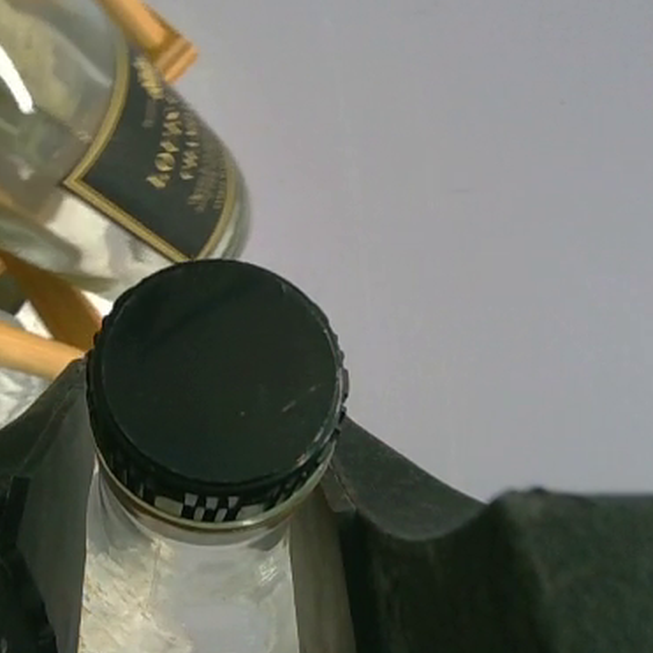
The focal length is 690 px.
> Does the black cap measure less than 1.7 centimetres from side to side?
no
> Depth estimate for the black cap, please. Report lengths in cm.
9.8 centimetres
